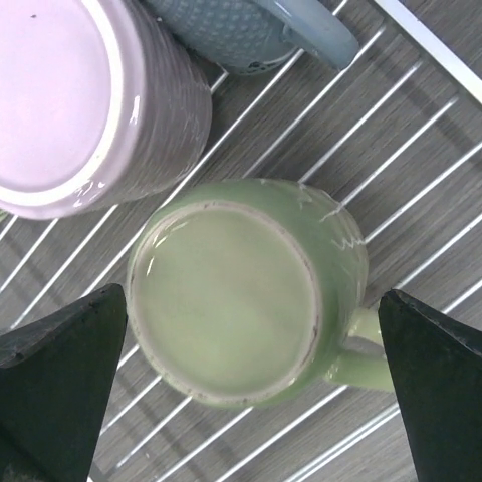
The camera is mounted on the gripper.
A person stands opposite the camera, facing it. Is 'reach right from the pale green cup at column 245, row 281' the right advice for getting the mauve-pink cup at column 62, row 85?
Options: no | yes
yes
Is the x-value of the pale green cup at column 245, row 281 larger than that of the mauve-pink cup at column 62, row 85 in the image?
Options: no | yes
yes
Taking image rows numbered from the top, is the row of the mauve-pink cup at column 62, row 85 minus the row of the pale green cup at column 245, row 281 positive or negative?
Options: positive | negative
negative
